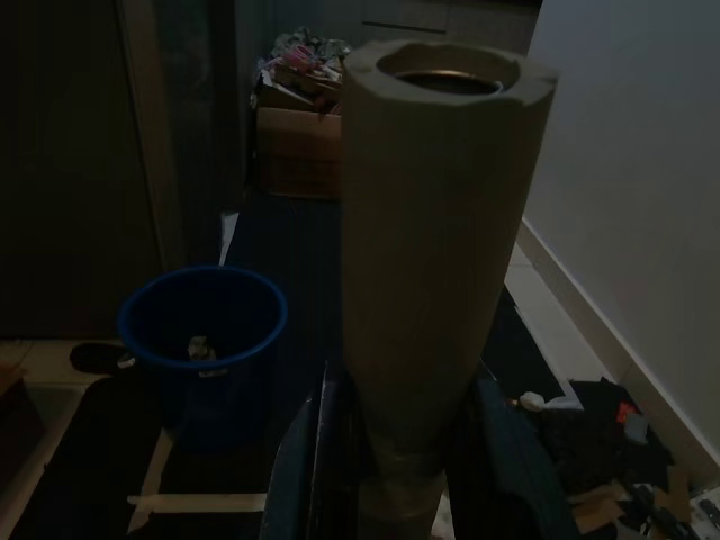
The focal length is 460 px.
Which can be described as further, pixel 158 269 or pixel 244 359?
pixel 158 269

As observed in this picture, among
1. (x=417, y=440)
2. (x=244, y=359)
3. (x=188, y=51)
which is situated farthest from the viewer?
(x=188, y=51)

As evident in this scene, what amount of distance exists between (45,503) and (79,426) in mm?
142

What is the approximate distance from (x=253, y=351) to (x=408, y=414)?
0.69 m

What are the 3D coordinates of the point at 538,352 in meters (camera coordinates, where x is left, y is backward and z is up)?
(-0.461, -1.180, -0.230)

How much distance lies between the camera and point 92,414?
2.906 feet

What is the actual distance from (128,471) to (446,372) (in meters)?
0.92

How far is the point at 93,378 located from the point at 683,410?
123.1 centimetres

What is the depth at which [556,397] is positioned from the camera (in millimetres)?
1054

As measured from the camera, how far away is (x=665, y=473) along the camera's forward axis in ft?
3.00

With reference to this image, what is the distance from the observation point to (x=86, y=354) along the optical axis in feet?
3.25

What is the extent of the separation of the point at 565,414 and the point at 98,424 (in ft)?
2.94

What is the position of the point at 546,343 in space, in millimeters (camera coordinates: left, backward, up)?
(-497, -1219, -213)

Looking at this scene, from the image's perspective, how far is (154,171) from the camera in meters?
0.85

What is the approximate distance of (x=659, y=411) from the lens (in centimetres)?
98.9

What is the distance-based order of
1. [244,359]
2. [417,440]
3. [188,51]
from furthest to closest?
1. [188,51]
2. [244,359]
3. [417,440]

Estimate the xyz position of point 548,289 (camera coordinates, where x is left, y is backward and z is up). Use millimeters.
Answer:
(-593, -1438, -81)

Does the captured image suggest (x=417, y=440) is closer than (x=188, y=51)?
Yes

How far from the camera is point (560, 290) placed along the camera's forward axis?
138.0cm

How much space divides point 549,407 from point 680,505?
0.885 ft

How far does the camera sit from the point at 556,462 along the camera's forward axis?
828 millimetres

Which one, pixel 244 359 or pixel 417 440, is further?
pixel 244 359

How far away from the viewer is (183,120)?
906 millimetres
